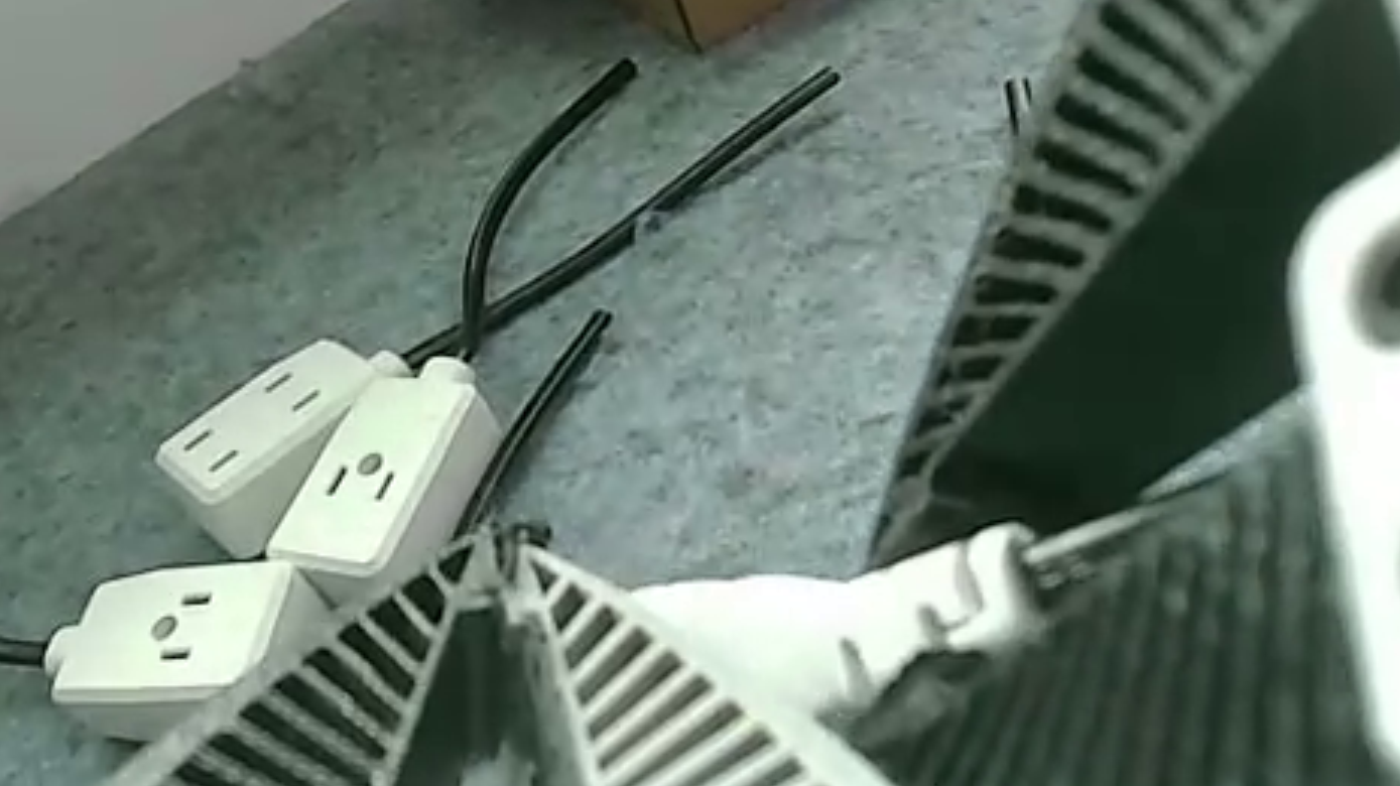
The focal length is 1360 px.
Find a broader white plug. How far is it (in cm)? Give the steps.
Pixel: (161, 639)
Opposite edges: (59, 704), (282, 564)
Apparent size = √((282 - 59)² + (704 - 564)²) = 263 px
Physical size ≈ 5.0 cm
Distance = focal length × physical size / apparent size = 1360 × 5.0 / 263 = 25.9 cm
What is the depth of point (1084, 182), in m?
0.09
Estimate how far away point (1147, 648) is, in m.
0.07
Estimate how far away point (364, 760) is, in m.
0.09
